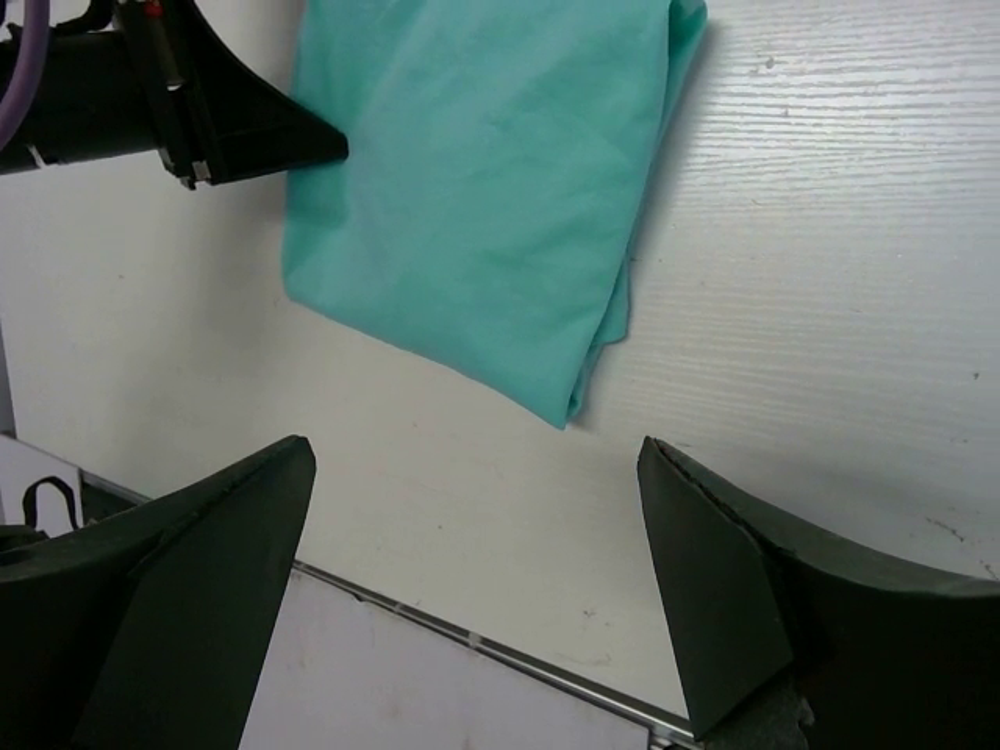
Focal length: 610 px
How far should the hand move laterally to line up with the shirt at (471, 188), in centimeters?
1.1 to the left

How far sideways must you move the gripper to be aligned with the metal rail at (469, 638), in centimeters?
1.5 to the left

How far is the shirt at (471, 188) beyond where the jaws currently end, along the gripper axis, in centimeters? Just the number.
20.5

